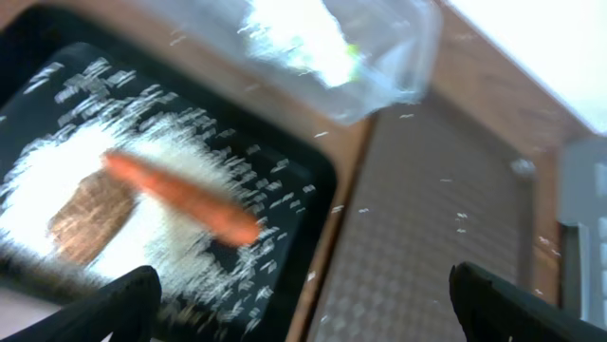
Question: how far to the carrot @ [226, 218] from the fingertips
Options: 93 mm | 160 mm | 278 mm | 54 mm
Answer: 160 mm

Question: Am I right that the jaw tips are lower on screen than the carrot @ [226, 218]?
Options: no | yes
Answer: yes

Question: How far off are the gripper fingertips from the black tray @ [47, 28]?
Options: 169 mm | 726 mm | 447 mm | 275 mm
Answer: 275 mm

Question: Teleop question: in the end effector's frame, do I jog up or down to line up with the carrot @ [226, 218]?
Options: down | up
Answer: down

